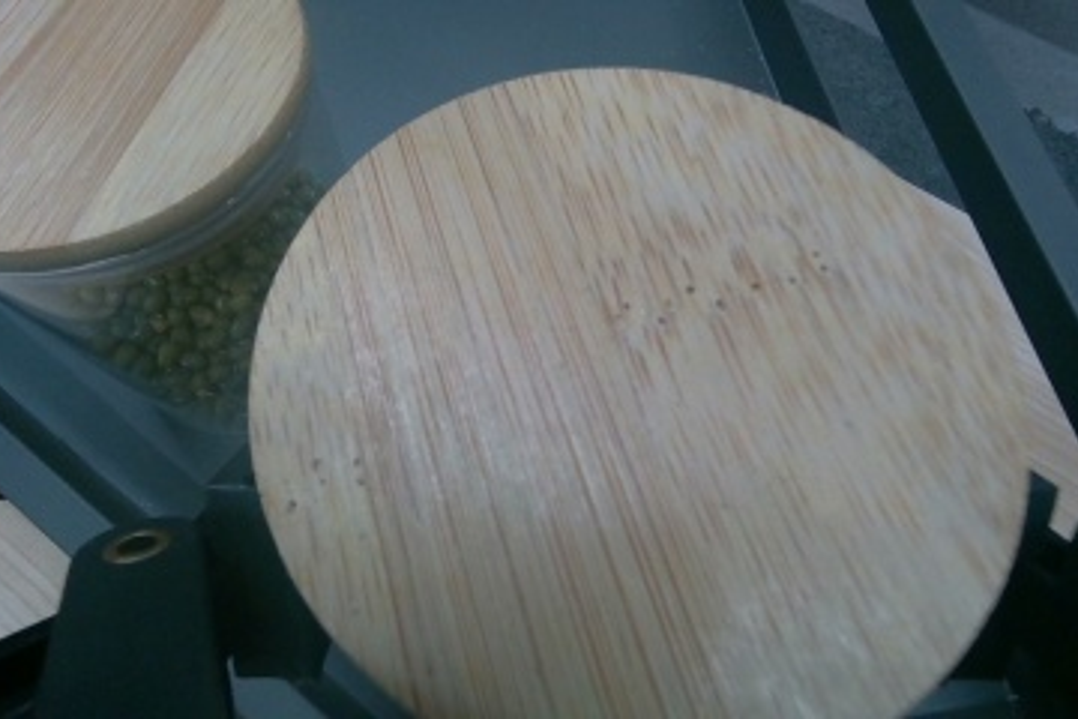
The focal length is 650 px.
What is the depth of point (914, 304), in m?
0.065
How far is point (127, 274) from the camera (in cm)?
9.3
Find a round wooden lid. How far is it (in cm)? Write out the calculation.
Location: (642, 456)
Edges: (253, 392), (1019, 392)
Apparent size = 1019 - 253 = 766 px
True size: about 7.4 cm
Depth = focal length * true size / apparent size = 650 * 7.4 / 766 = 6.3 cm
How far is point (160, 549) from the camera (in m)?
0.070
